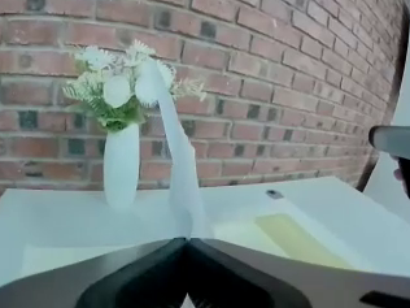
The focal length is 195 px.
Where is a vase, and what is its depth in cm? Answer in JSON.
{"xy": [122, 166], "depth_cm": 36.9}
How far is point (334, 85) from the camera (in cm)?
61.2
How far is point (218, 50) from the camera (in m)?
0.425
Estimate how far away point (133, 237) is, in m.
0.341
